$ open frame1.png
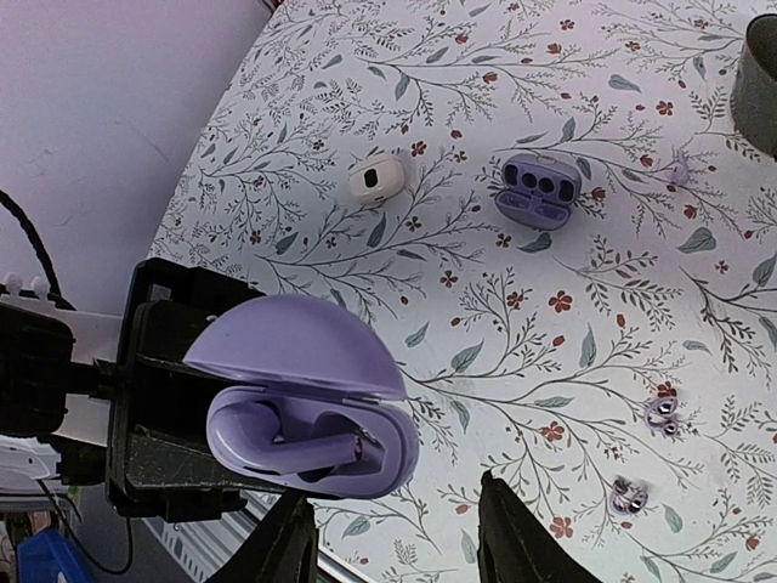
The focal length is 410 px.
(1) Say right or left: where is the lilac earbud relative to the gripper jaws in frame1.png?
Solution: left
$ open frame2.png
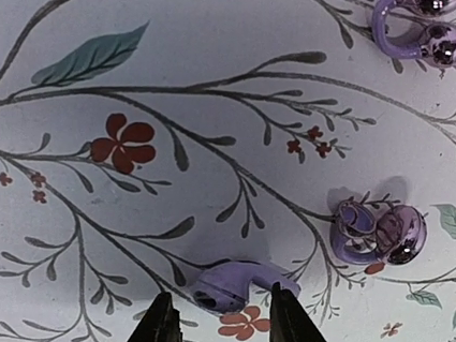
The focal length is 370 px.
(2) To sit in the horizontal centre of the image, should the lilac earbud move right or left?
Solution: left
